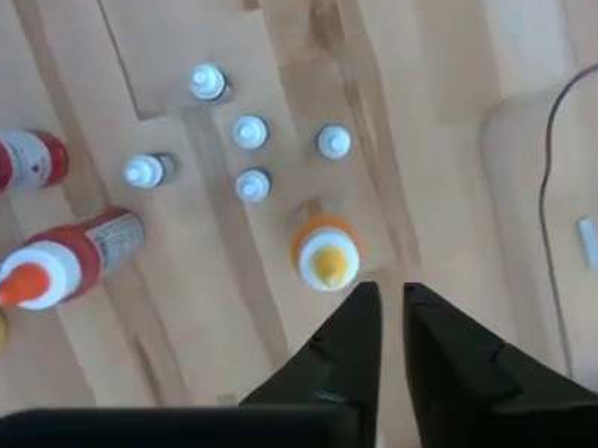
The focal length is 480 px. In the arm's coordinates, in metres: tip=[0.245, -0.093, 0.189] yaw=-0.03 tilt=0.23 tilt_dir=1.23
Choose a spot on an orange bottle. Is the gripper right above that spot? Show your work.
Orange bottle: pixel (323, 252)
Going straight down, the gripper lands at: (347, 211)
Error right in the picture ≈ -0.017 m
Error up in the picture ≈ -0.007 m
Picture right, in the arm's axes = (cos(yaw), sin(yaw)) = (cos(-0.03), sin(-0.03)) = (1.000, -0.030)
Picture up, in the arm's axes = (-sin(yaw), cos(yaw)) = (0.030, 1.000)
Move = error right × picture right + error up × picture up = -0.017 × (1.000, -0.030) + (-0.007) × (0.030, 1.000) = (-0.017, -0.006) m
Target = tip + move = (0.245, -0.093) + (-0.017, -0.006) = (0.228, -0.099) m
Length of the move = √((-0.017)² + (-0.006)²) = 0.018 m
Lined up (within 0.02 m)? 0.018 < 0.02, so yes
